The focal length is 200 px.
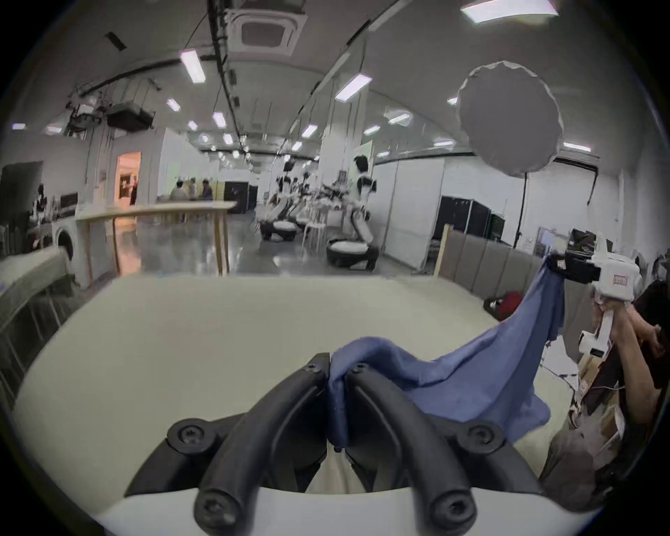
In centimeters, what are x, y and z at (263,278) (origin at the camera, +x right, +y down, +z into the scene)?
(-34.7, 4.8, 91.9)

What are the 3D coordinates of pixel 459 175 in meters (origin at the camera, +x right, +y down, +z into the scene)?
(4.709, -3.532, 6.046)

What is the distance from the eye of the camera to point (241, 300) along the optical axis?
2.263 feet

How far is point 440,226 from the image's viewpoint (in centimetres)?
420.6

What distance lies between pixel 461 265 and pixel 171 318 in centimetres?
149.7

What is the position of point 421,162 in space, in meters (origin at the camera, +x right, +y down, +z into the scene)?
(1.365, -1.688, 2.685)

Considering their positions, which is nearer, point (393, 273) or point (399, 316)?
point (399, 316)

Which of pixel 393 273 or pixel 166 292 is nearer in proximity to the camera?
pixel 166 292

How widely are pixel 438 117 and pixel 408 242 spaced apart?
21.427ft

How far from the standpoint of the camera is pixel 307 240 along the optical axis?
396.4 cm

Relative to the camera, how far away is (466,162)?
222.18 inches

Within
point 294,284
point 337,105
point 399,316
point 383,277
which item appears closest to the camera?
point 399,316

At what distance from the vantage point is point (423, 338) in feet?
1.995

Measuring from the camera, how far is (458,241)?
114.3 cm

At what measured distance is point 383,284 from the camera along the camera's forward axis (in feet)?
3.479

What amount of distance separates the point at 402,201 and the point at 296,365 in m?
3.267

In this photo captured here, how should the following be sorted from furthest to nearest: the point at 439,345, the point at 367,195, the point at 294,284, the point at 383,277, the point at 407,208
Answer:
the point at 407,208 → the point at 367,195 → the point at 383,277 → the point at 294,284 → the point at 439,345

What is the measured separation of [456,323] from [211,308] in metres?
0.951

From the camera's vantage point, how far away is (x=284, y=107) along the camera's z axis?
6071mm

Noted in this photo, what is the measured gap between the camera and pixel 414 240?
2976 mm

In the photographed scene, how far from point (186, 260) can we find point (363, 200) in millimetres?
2542

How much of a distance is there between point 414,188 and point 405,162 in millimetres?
563
